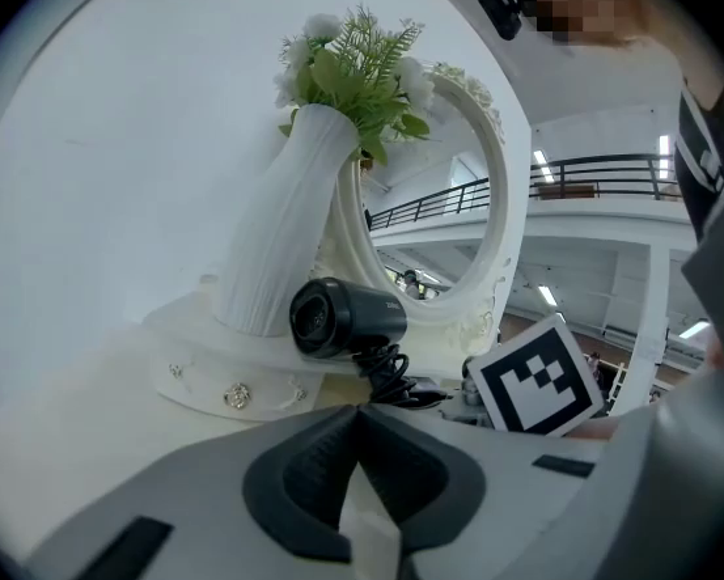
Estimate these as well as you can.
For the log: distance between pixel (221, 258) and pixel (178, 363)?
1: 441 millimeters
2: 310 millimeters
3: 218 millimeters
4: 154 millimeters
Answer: 4
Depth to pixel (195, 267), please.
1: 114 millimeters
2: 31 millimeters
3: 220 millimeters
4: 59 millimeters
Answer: 3
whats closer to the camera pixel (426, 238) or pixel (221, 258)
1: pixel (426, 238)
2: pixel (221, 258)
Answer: 2
